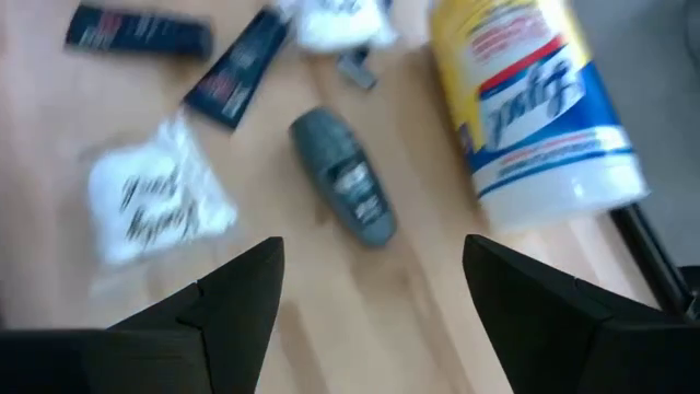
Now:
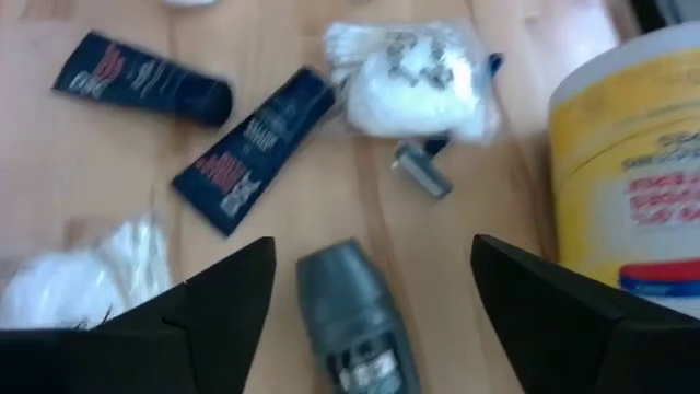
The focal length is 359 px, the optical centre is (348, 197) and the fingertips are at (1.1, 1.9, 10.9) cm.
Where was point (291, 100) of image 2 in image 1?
[259, 31]
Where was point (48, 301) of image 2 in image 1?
[127, 174]
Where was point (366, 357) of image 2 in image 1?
[349, 168]
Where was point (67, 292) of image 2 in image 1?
[140, 167]
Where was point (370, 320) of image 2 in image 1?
[344, 146]
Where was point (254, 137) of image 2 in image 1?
[238, 59]
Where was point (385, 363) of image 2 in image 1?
[360, 171]
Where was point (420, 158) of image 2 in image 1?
[353, 63]
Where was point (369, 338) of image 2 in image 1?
[348, 156]
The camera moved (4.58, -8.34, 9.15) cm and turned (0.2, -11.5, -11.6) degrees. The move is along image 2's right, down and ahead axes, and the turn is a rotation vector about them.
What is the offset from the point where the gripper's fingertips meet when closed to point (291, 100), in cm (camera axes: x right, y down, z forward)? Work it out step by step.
Same point in image 1: (259, 31)
Lens distortion: small
Corrected for the turn = (259, 31) rotated by (-0.2, 11.5, 11.6) degrees = (366, 29)
Parallax in x = 366 - 291 = 75 px
Pixels from centre = 366 - 348 = 18 px
Depth = (focal length · move right - pixels from centre · move ahead) / parallax = (359 · 4.58 - 18 · 9.15) / 75 = (1644.22 - 164.7) / 75 = 1479.52 / 75 = 19.7 cm
Right of the camera = (x - centre x) · depth / focal length = (291 - 348) · 19.7 / 359 = -3.1 cm
Down from the camera = (y - centre y) · depth / focal length = (100 - 197) · 19.7 / 359 = -5.3 cm
From the fingertips = (right, down, depth) - fingertips = (-3.1, -5.3, 19.7) - (1.1, 1.9, 10.9) = (-4.2, -7.2, 8.8) cm
Between the fingers? no
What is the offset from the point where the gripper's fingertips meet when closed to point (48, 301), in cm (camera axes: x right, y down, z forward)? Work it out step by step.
Same point in image 1: (127, 174)
Lens distortion: small
Corrected for the turn = (127, 174) rotated by (-0.2, 11.5, 11.6) degrees = (224, 144)
Parallax in x = 224 - 48 = 176 px
Pixels from centre = 224 - 348 = -124 px
Depth = (focal length · move right - pixels from centre · move ahead) / parallax = (359 · 4.58 - (-124) · 9.15) / 176 = (1644.22 - (-1134.6)) / 176 = 2778.82 / 176 = 15.8 cm
Right of the camera ≈ -13.4 cm
Down from the camera ≈ 4.6 cm
From the fingertips = (right, down, depth) - fingertips = (-13.4, 4.6, 15.8) - (1.1, 1.9, 10.9) = (-14.5, 2.7, 4.9) cm
Between the fingers? no
